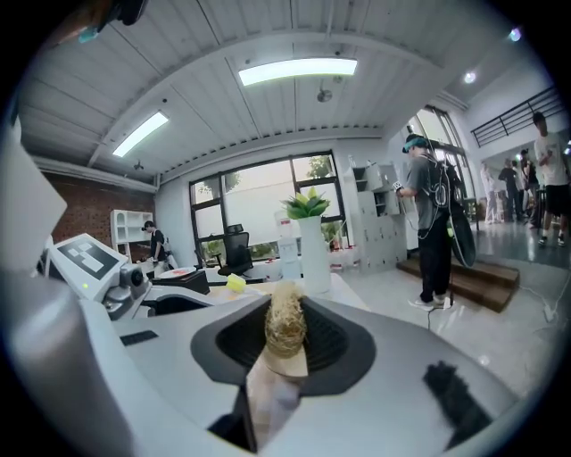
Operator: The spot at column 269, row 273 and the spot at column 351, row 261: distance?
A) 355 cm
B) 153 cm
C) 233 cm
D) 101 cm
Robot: B)
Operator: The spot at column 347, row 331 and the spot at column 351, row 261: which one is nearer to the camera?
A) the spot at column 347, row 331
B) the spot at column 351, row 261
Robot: A)
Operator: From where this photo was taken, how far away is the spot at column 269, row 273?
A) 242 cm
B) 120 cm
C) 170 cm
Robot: A)
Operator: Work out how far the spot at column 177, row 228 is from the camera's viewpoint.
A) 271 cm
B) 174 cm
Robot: A)
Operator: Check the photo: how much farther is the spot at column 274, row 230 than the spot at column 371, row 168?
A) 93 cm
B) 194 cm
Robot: A)
